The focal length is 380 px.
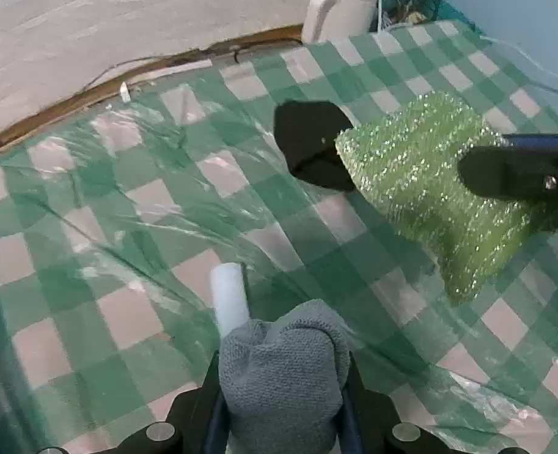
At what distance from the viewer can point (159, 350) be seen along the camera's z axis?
0.656ft

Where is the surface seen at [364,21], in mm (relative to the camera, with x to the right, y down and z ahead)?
(189, -465, 740)

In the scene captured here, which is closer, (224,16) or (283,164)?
(283,164)

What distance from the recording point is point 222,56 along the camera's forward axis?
0.873 metres

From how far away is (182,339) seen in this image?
20.7cm

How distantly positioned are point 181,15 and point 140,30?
97mm

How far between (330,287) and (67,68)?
2.503ft

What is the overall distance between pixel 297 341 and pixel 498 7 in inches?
46.87

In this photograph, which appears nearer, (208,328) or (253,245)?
(208,328)

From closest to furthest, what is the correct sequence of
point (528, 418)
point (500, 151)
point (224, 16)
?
point (500, 151) → point (528, 418) → point (224, 16)

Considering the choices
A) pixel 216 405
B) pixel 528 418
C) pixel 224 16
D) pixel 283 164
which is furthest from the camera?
pixel 224 16

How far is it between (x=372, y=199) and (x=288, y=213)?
0.125m

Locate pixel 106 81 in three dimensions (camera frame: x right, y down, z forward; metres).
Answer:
(-0.399, -0.348, 0.763)

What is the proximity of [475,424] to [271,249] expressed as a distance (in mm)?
179

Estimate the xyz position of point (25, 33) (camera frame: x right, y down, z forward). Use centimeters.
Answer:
(-49.3, -39.6, 54.1)

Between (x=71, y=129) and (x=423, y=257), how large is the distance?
282 mm

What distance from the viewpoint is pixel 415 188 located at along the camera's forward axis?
13.7cm

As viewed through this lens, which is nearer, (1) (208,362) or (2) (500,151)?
(2) (500,151)

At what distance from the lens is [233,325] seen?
0.207m

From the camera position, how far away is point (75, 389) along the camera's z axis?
17.1cm

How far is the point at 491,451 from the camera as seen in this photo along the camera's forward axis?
0.582 ft

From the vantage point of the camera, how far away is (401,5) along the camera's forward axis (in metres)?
0.904

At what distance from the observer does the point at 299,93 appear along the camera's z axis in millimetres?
312
